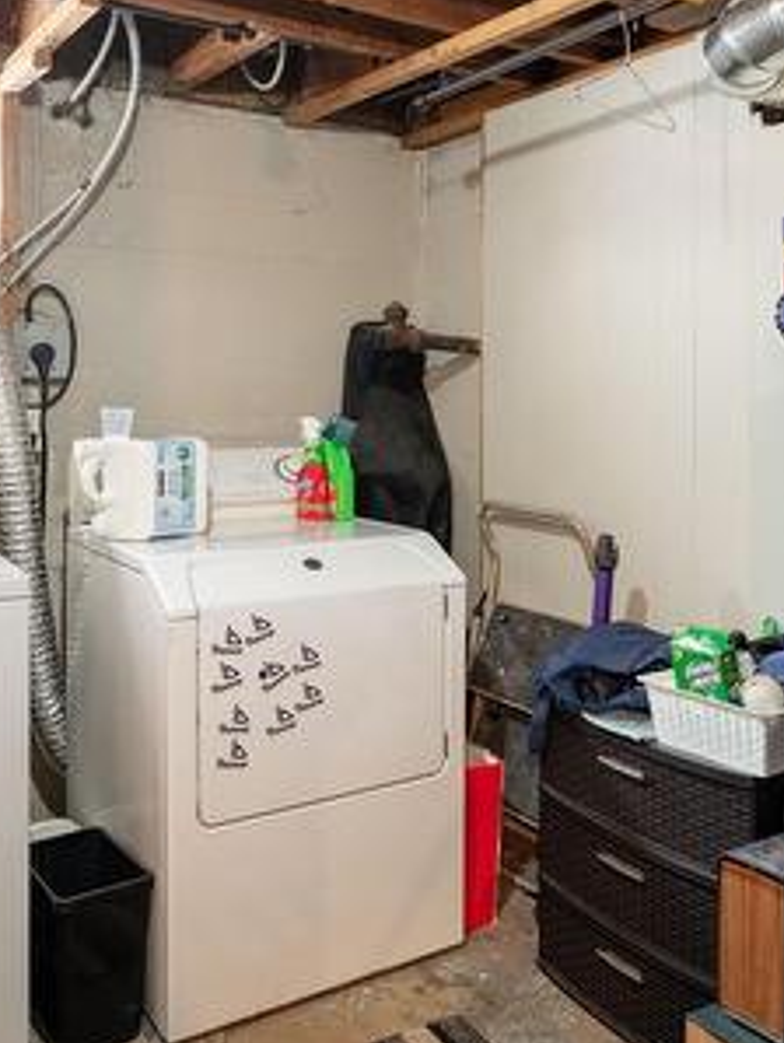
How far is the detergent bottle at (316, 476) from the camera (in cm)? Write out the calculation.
Edges: (304, 416), (316, 524)
Actual size ~ 29.2 cm
Apparent size = sqrt((316 - 304)**2 + (524 - 416)**2) = 109 px
Focal length ~ 1050 px
Distance from the camera = focal length * actual size / apparent size = 1050 * 29.2 / 109 = 281.3 cm
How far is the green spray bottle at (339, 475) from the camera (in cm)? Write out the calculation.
Edges: (336, 415), (339, 522)
Actual size ~ 29.0 cm
Apparent size = sqrt((339 - 336)**2 + (522 - 415)**2) = 107 px
Distance from the camera = focal length * actual size / apparent size = 1050 * 29.0 / 107 = 284.6 cm
